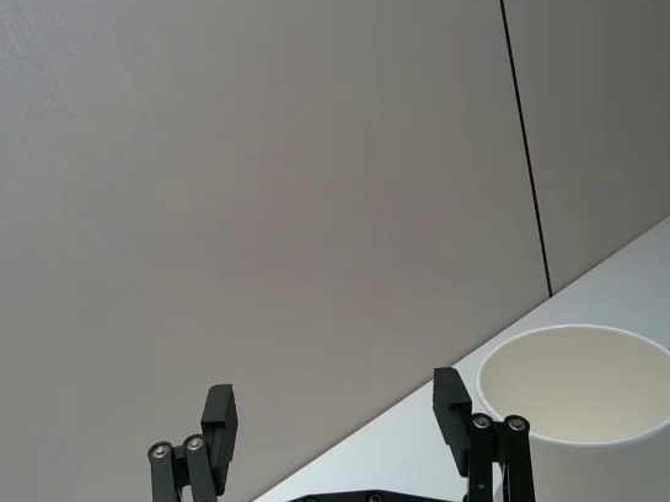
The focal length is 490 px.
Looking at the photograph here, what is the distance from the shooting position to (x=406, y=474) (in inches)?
13.90

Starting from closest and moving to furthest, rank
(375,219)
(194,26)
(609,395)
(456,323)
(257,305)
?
(609,395)
(194,26)
(257,305)
(375,219)
(456,323)

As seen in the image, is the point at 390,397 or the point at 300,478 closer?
the point at 300,478

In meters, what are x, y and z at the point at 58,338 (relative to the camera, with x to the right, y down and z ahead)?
(-0.161, 0.051, 0.276)

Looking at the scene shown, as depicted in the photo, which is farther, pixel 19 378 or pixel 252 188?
pixel 252 188

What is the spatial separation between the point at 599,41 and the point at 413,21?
238mm

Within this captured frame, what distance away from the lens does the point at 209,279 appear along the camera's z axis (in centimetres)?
31.8

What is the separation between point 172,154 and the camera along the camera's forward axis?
29.4 centimetres

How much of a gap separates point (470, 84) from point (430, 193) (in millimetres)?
100

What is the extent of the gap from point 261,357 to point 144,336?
84 mm

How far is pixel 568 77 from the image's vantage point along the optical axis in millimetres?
472

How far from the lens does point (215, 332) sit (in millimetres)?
326

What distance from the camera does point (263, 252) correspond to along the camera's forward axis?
0.335 metres

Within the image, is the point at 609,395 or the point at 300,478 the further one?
the point at 300,478

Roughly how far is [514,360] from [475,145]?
0.225m

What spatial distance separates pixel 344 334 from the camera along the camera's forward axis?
1.250 ft

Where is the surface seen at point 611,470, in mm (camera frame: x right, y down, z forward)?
(110, 87, 199)

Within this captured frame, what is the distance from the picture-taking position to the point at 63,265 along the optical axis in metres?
0.272

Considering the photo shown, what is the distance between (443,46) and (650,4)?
30.1 cm

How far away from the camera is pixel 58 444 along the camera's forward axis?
0.285 m

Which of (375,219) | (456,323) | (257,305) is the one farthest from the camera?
(456,323)

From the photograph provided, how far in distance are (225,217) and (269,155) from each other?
5.2cm

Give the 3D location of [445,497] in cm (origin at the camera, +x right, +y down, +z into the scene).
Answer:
(7.6, 17.0, 34.1)
